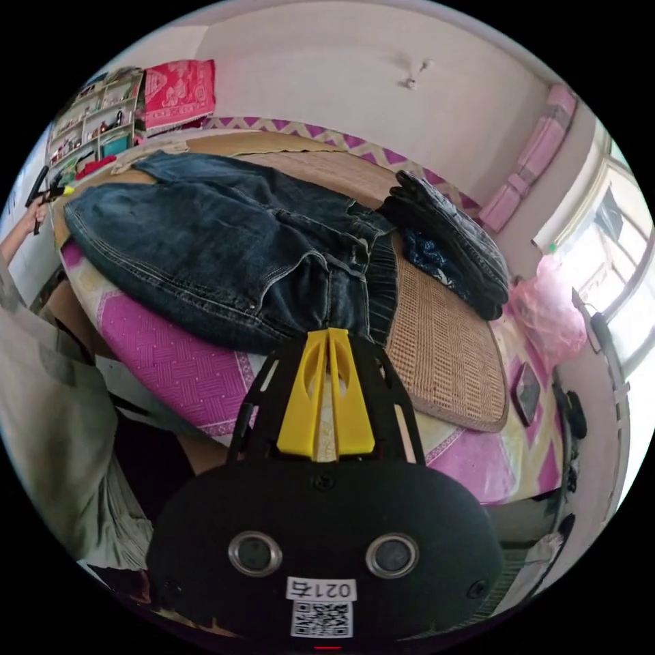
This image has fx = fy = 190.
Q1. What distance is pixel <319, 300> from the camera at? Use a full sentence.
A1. The camera depth at pixel <319, 300> is 9.9 inches.

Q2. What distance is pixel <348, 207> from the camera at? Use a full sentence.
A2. The camera depth at pixel <348, 207> is 17.4 inches.

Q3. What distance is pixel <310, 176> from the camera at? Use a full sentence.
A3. The camera depth at pixel <310, 176> is 23.4 inches.

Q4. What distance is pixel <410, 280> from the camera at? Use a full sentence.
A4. The camera depth at pixel <410, 280> is 15.7 inches.

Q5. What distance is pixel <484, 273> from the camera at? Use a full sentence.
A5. The camera depth at pixel <484, 273> is 15.4 inches.

